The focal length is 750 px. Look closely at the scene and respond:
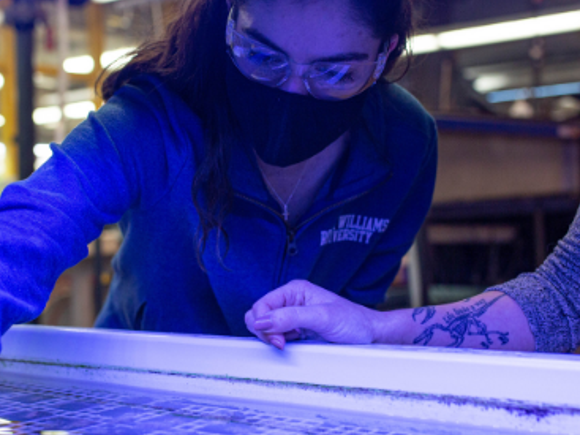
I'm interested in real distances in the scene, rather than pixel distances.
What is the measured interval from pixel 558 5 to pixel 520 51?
11.3 ft

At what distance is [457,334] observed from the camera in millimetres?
1116

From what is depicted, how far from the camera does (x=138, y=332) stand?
1.03 meters

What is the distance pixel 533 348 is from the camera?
114cm

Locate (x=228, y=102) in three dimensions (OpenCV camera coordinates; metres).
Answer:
(-0.10, -0.18, 1.16)

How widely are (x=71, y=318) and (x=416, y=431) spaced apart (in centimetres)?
366

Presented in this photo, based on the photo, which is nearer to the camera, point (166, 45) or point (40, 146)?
point (166, 45)

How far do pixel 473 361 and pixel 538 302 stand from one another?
0.42 metres

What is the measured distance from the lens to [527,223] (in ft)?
10.1

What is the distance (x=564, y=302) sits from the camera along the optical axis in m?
1.15

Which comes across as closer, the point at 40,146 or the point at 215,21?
the point at 215,21

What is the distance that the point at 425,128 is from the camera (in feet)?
4.43

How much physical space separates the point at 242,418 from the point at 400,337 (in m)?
0.34

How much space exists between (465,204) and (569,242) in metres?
1.86

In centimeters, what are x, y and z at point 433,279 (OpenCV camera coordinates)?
(64, 27, 337)

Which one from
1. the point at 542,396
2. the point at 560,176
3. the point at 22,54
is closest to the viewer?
the point at 542,396

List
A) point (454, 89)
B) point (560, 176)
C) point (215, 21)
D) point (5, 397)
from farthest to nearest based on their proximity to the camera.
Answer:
point (454, 89), point (560, 176), point (215, 21), point (5, 397)

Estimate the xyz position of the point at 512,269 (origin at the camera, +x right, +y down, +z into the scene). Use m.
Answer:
(0.91, 0.21, 3.11)

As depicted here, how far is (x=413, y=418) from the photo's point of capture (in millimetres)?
789

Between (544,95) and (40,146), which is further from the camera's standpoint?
(544,95)

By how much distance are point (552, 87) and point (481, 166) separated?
8.26 meters

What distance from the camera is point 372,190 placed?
1272 mm

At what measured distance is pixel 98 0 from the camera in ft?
16.9
